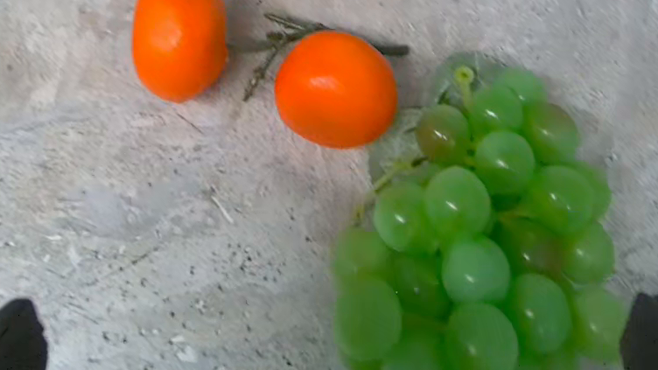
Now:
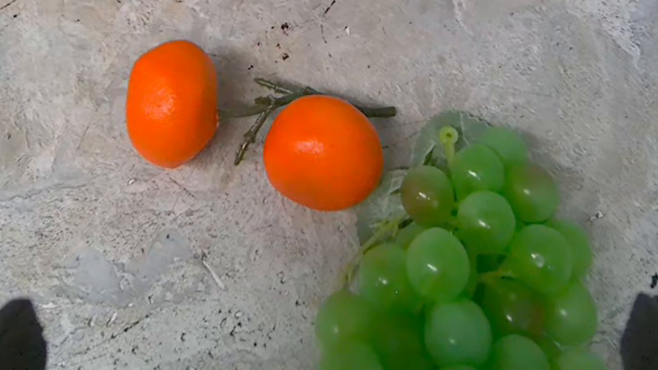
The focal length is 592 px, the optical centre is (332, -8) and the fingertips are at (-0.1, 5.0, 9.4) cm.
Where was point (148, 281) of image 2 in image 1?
[155, 215]
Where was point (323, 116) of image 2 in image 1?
[337, 52]
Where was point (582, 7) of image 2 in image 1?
out of view
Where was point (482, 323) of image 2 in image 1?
[501, 261]
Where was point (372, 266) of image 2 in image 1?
[389, 204]
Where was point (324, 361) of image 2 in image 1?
[339, 297]
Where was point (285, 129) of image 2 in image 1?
[298, 65]
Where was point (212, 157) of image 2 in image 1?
[220, 92]
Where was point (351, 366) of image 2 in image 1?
[367, 302]
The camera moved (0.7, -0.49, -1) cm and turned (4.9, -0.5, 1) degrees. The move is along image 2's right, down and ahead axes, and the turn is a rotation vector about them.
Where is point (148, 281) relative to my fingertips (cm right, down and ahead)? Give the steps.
In image 1: (155, 215)
Lens distortion: small
With the camera's turn undone = (155, 215) rotated by (-4.9, 0.5, -1) degrees = (159, 277)
Disparity in x = 159 - 148 = 11 px
Pixels from centre = 159 - 332 = -173 px
Depth = (focal length * move right - pixels from centre * move ahead) / disparity = (592 * 0.7 - (-173) * (-1)) / 11 = (414.4 - 173) / 11 = 241.4 / 11 = 21.9 cm
Right of the camera ~ -6.9 cm
Down from the camera ~ 10.0 cm
From the fingertips = (right, down, depth) - fingertips = (-6.9, 10.0, 21.9) - (-0.1, 5.0, 9.4) = (-6.8, 5.0, 12.5) cm
Between the fingers? no
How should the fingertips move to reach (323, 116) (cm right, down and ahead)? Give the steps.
In image 1: (337, 52)
Lens distortion: small
With the camera's turn undone = (337, 52) rotated by (-4.9, 0.5, -1) degrees = (344, 104)
Disparity in x = 344 - 323 = 21 px
Pixels from centre = 344 - 332 = 12 px
Depth = (focal length * move right - pixels from centre * move ahead) / disparity = (592 * 0.7 - 12 * (-1)) / 21 = (414.4 - (-12)) / 21 = 426.4 / 21 = 20.3 cm
Right of the camera ~ -0.3 cm
Down from the camera ~ 4.0 cm
From the fingertips = (right, down, depth) - fingertips = (-0.3, 4.0, 20.3) - (-0.1, 5.0, 9.4) = (-0.2, -1.0, 10.9) cm
Between the fingers? no
